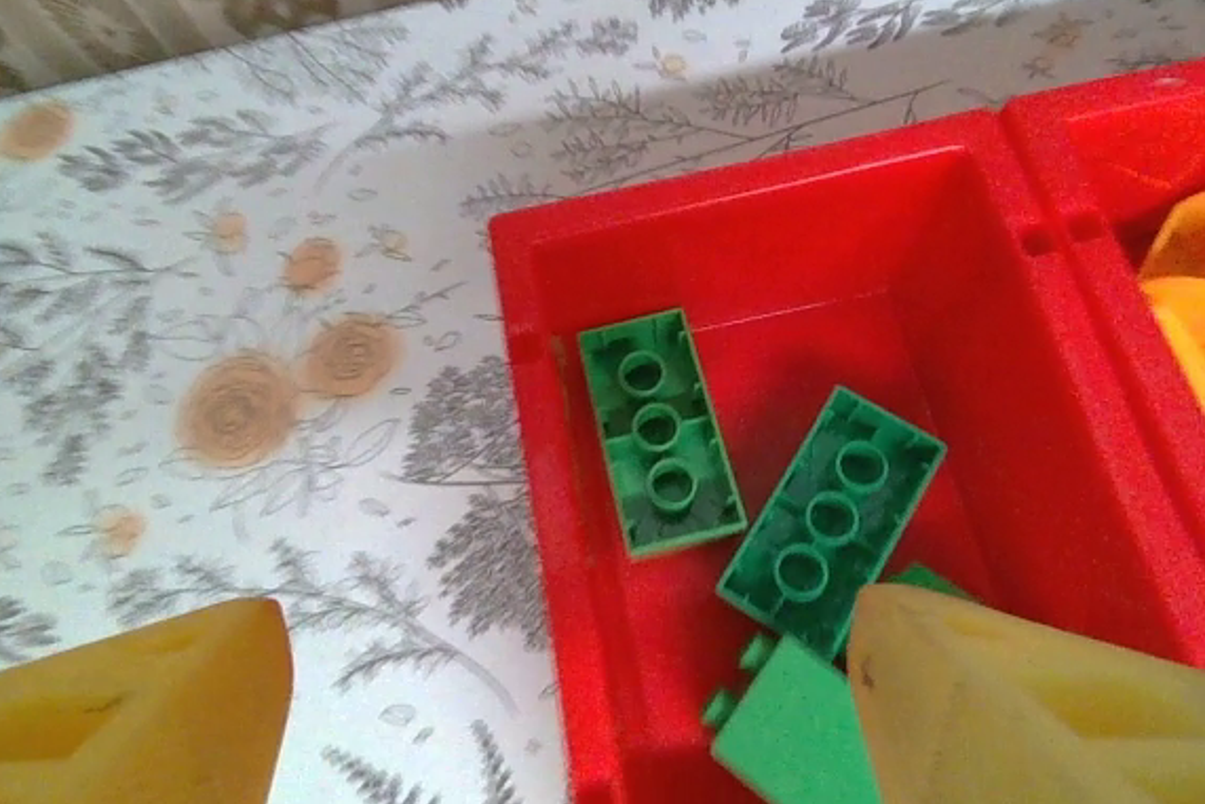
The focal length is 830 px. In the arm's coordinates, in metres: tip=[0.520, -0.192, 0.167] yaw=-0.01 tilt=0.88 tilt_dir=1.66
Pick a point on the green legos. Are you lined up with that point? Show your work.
Green legos: pixel (659, 433)
Where the gripper would land if lowered straight down: (612, 658)
Error right in the picture ≈ 0.012 m
Error up in the picture ≈ 0.060 m
Picture right, in the arm's axes = (cos(yaw), sin(yaw)) = (cos(-0.01), sin(-0.01)) = (1.000, -0.010)
Picture up, in the arm's axes = (-sin(yaw), cos(yaw)) = (0.010, 1.000)
Move = error right × picture right + error up × picture up = 0.012 × (1.000, -0.010) + 0.060 × (0.010, 1.000) = (0.013, 0.060) m
Target = tip + move = (0.520, -0.192) + (0.013, 0.060) = (0.533, -0.132) m
Length of the move = √(0.013² + 0.060²) = 0.061 m
Lined up (within 0.02 m)? 0.061 ≥ 0.02, so no
